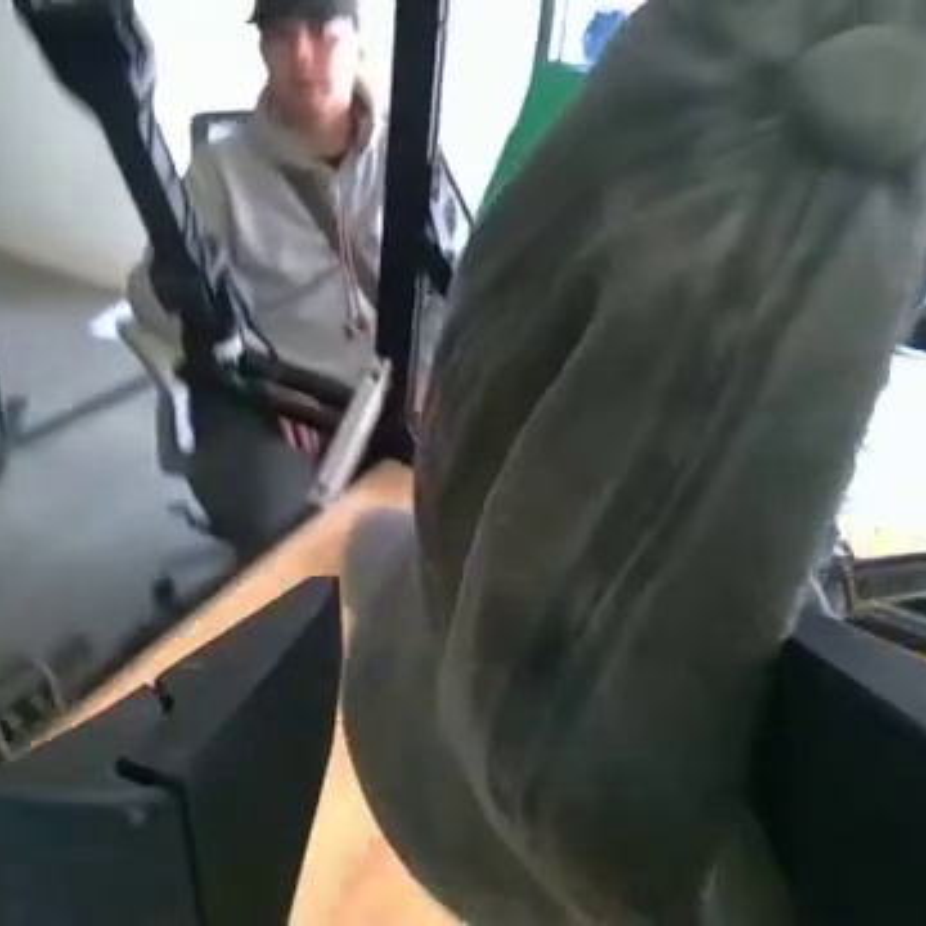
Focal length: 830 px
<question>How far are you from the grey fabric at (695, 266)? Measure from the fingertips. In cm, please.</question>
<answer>4.8</answer>
